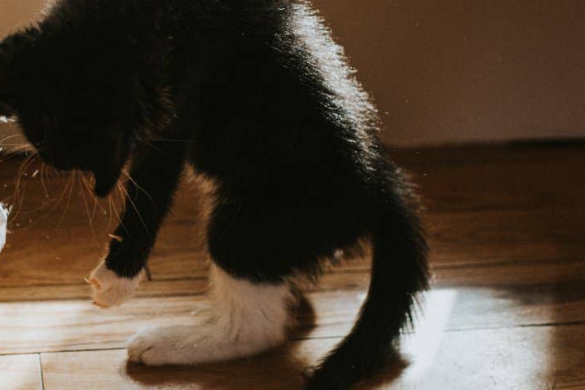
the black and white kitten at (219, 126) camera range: 75.4 cm
